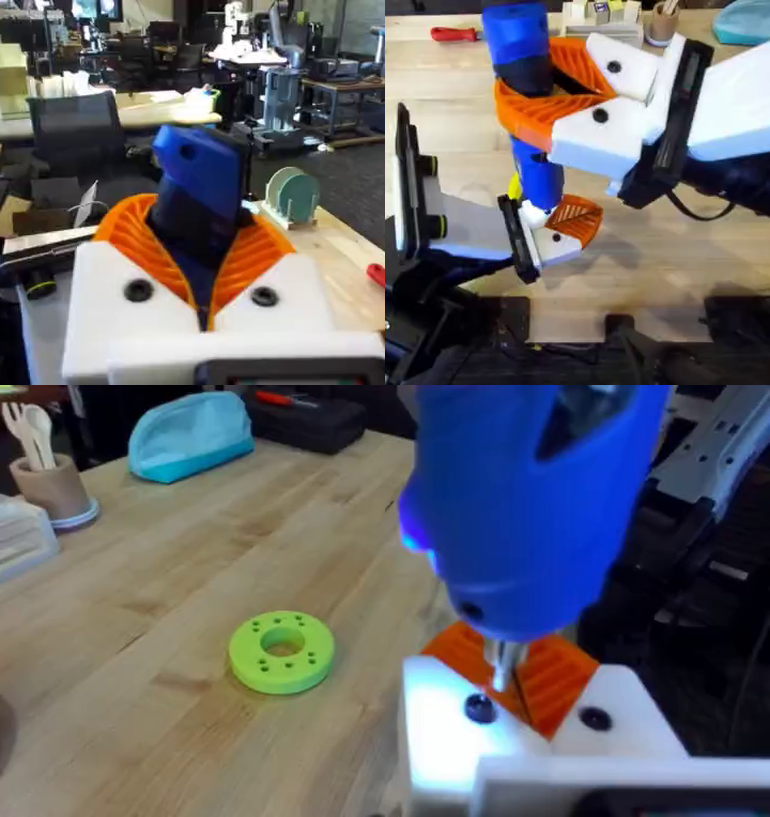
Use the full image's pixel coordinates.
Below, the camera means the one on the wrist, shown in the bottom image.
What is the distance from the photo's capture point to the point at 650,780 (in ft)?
0.275

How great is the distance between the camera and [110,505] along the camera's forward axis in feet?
1.847

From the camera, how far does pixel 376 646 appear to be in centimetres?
41.4

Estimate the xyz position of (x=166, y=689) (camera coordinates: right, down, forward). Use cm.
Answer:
(-16.9, 6.7, 34.4)

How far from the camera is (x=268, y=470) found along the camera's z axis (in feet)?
2.337

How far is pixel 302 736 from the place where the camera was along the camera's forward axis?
32.6 cm

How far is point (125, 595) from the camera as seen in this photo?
0.428 meters

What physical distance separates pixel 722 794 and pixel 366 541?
509 millimetres

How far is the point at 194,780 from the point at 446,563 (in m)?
0.272

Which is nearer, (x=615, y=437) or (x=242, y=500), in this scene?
(x=615, y=437)

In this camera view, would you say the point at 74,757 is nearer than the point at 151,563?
Yes

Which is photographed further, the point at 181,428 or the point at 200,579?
the point at 181,428

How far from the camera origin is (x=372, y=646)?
0.414m

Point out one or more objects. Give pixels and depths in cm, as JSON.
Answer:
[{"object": "screw", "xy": [479, 709], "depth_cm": 12.0}]

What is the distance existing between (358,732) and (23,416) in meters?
0.502

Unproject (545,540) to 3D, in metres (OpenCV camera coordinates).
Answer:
(0.029, -0.012, 0.079)

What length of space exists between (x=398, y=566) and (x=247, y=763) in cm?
29.9

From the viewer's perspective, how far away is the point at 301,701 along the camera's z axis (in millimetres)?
352
